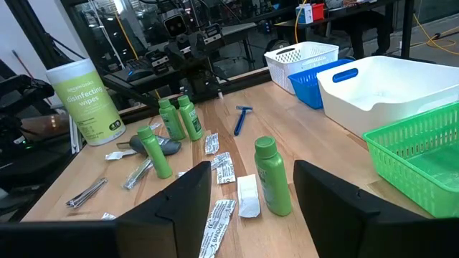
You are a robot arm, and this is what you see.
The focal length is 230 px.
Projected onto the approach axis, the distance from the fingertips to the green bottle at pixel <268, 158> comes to 13 centimetres.
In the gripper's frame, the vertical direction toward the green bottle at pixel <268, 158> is down.
